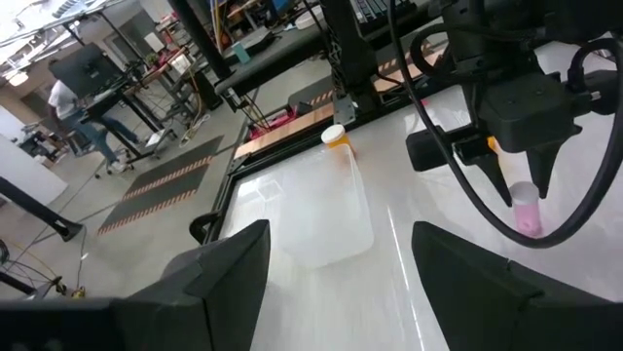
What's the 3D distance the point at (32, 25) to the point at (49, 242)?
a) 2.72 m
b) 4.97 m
a

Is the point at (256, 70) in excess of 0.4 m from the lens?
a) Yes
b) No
a

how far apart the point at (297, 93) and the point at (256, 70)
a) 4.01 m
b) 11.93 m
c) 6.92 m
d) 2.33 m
d

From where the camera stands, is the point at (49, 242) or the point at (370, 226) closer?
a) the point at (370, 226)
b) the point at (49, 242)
a

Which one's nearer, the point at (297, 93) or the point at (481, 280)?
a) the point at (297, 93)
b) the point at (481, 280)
b

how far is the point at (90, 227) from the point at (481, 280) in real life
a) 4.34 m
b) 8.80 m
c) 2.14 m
a

